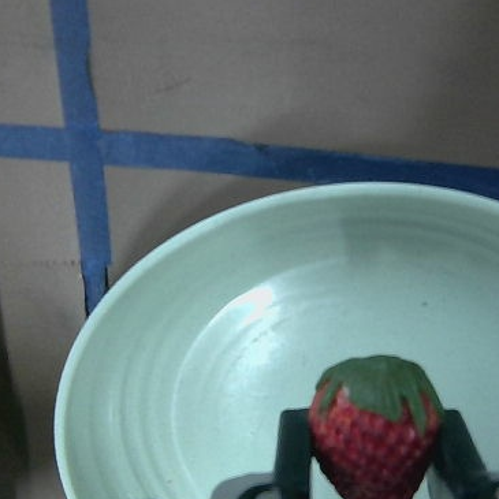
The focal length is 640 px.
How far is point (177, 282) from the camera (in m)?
0.177
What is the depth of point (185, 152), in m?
0.179
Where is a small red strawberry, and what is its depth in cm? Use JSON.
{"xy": [375, 416], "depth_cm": 13.8}
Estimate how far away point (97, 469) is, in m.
0.209
